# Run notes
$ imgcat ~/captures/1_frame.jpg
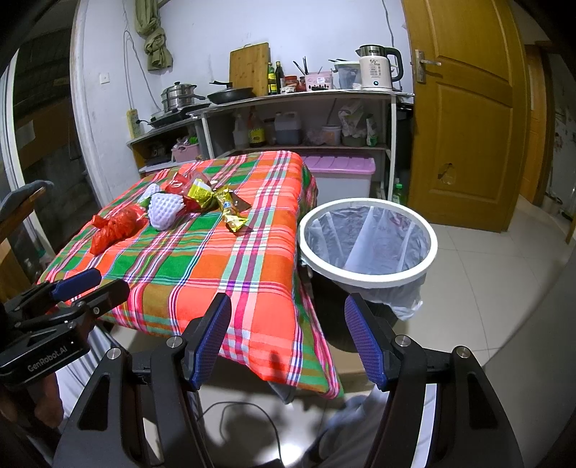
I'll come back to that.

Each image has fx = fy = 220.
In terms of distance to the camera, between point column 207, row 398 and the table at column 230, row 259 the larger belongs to point column 207, row 398.
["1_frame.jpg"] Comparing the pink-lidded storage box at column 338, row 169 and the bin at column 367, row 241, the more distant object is the pink-lidded storage box.
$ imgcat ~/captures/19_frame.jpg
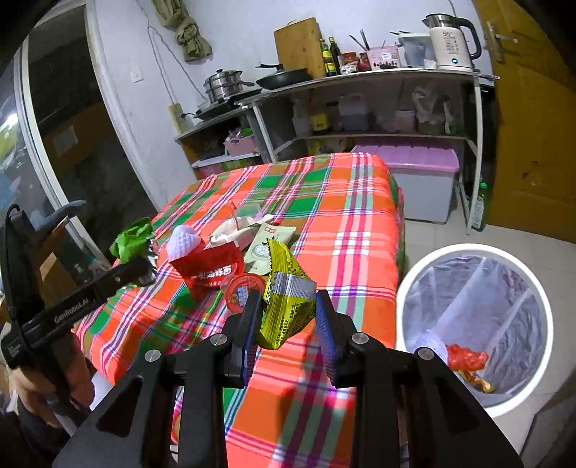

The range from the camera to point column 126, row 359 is 207 mm.
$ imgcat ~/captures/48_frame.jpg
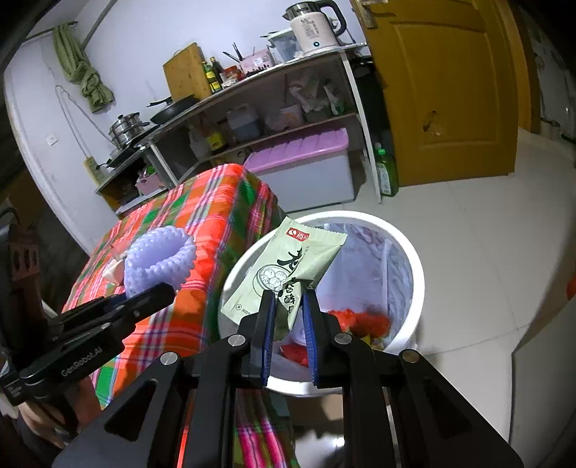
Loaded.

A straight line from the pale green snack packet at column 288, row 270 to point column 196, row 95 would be 1374 mm long.
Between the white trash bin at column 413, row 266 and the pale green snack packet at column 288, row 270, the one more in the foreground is the pale green snack packet.
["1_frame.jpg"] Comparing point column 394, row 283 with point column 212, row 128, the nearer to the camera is point column 394, row 283.
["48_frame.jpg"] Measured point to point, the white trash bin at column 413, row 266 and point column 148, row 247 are 249 mm apart.
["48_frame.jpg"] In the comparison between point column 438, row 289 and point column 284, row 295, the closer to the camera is point column 284, row 295.
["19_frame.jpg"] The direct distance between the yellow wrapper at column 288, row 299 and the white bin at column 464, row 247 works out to 293 mm.
